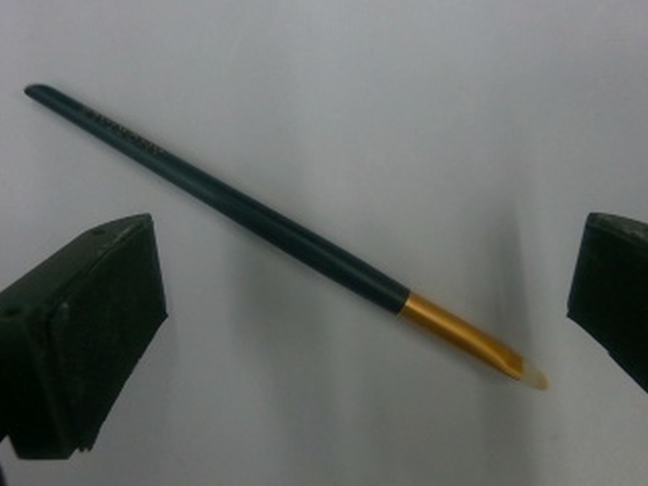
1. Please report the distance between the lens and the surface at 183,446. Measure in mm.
about 119 mm
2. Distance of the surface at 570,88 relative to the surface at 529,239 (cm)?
about 4.3 cm
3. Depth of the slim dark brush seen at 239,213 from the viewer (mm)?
about 117 mm
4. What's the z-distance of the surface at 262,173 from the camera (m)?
about 0.119 m
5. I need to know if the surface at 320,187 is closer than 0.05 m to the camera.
no
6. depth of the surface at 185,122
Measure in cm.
about 11.9 cm
